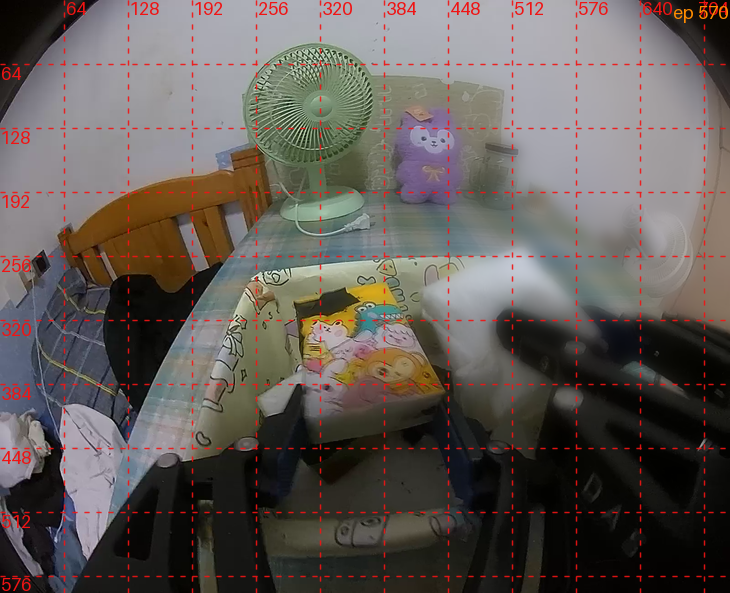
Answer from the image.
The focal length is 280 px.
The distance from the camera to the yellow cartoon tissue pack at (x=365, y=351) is 4.3 inches.
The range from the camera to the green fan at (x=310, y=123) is 13.2 inches.
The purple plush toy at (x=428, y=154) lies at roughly 18.7 inches from the camera.
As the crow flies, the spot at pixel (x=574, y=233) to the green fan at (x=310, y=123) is 21.4 inches.
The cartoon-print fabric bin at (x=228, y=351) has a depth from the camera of 5.0 inches.
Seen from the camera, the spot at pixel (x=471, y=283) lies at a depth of 5.1 inches.
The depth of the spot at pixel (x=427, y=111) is 18.7 inches.
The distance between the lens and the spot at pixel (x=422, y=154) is 18.8 inches.
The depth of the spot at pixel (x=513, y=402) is 4.4 inches.
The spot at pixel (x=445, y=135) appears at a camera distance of 18.4 inches.
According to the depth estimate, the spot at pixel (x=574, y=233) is 17.8 inches from the camera.
